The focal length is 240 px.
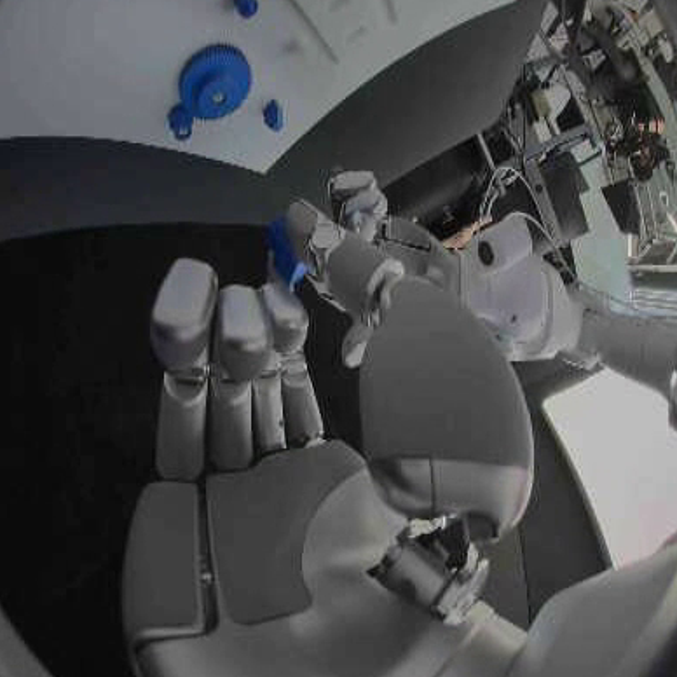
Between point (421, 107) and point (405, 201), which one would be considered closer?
point (421, 107)

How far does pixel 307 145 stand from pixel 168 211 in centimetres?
22.6

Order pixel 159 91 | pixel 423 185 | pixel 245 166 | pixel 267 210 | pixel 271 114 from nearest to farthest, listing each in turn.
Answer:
1. pixel 159 91
2. pixel 271 114
3. pixel 245 166
4. pixel 267 210
5. pixel 423 185

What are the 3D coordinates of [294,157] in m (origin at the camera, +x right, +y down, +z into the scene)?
(-0.067, -0.222, 0.314)

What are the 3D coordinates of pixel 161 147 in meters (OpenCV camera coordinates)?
(-0.176, -0.149, 0.160)

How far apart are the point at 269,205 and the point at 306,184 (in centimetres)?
8.3

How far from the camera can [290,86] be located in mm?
177

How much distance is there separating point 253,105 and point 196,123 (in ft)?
0.197

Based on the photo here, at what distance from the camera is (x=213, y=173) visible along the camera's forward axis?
0.826ft

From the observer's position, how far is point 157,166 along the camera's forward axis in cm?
18.1

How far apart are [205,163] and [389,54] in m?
0.241

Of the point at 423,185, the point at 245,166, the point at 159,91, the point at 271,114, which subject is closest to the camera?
the point at 159,91

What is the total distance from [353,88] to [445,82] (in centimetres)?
17.4

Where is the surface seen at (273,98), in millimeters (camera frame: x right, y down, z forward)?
(-65, -196, 183)

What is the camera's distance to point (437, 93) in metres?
0.278

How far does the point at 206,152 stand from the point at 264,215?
0.878 feet

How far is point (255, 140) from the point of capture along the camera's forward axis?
0.758 ft

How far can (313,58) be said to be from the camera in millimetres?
155

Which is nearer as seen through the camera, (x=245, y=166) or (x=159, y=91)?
(x=159, y=91)

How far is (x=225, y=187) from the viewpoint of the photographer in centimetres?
29.8

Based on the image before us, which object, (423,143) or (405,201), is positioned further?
(405,201)

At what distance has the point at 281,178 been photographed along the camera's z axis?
357 mm

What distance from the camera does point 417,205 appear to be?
4.520ft
